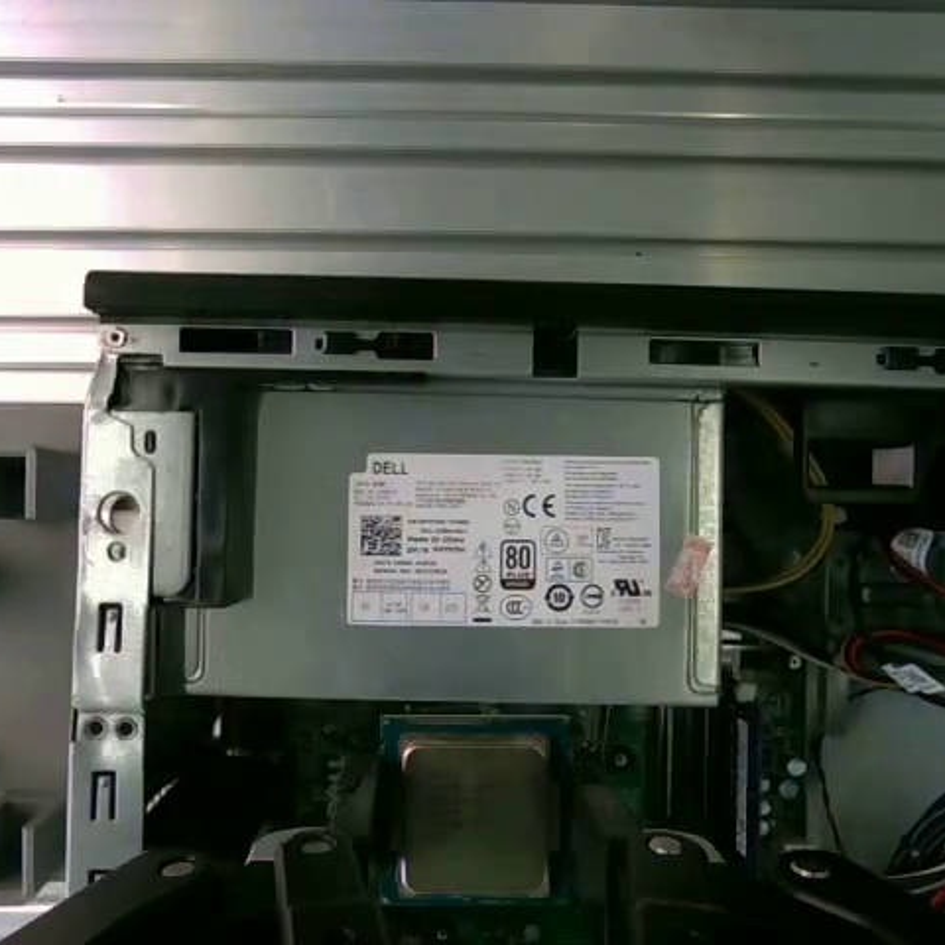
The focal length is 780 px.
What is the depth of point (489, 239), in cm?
35.7
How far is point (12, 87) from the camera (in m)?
0.36
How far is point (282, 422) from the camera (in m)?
0.19
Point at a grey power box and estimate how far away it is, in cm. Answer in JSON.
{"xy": [491, 546], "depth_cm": 19.4}
